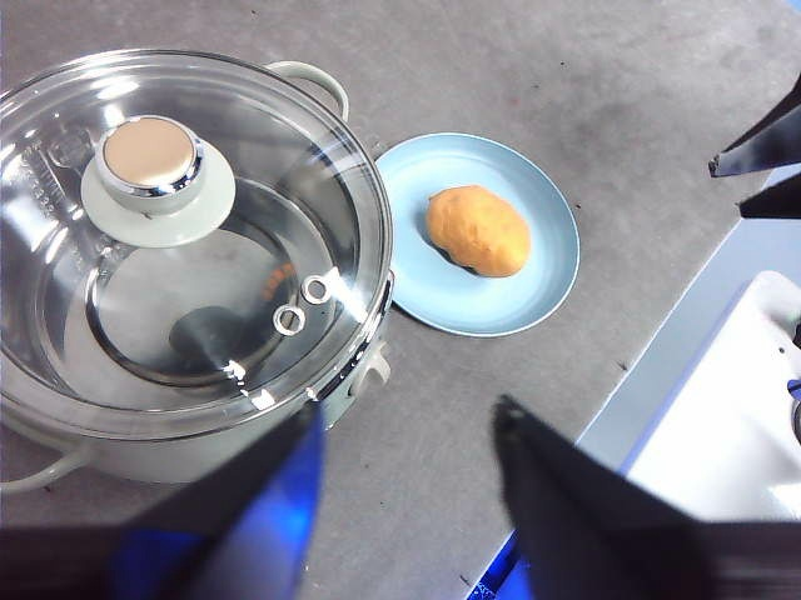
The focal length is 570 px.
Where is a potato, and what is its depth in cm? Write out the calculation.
Position in the image: (477, 229)
Opposite edges: (429, 200), (527, 259)
Size in pixels = √((527 - 429)² + (259 - 200)²) = 114 px
Real size ≈ 9.4 cm
Distance = focal length × real size / size in pixels = 570 × 9.4 / 114 = 47.0 cm
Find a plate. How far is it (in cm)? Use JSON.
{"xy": [552, 238], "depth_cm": 51.8}
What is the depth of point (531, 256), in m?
0.511
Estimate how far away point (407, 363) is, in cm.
45.0
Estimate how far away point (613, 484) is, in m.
0.090
